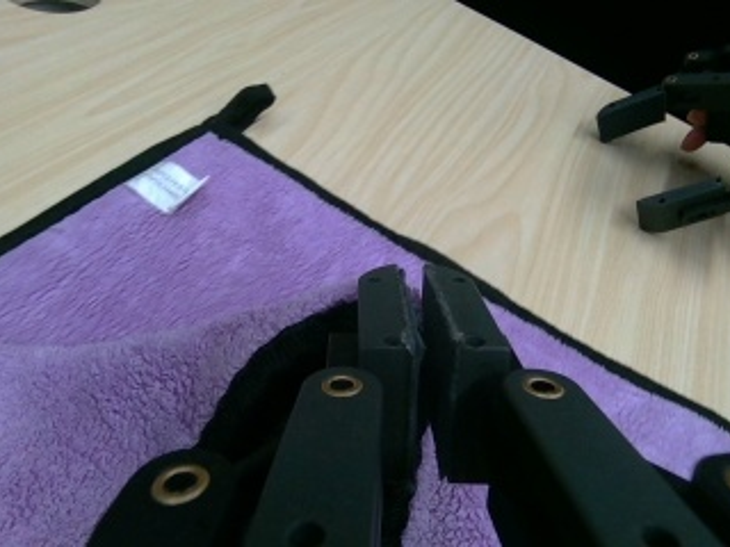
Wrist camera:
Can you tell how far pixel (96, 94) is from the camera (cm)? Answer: Around 23.4 centimetres.
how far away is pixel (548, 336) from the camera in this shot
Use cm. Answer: Around 20.9 centimetres.
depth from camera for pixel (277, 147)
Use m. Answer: Around 0.243 metres.
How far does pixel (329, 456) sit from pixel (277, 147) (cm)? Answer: Around 20.5 centimetres.
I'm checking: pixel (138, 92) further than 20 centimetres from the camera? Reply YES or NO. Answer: YES.
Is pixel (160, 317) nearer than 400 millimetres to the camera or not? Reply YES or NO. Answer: YES.
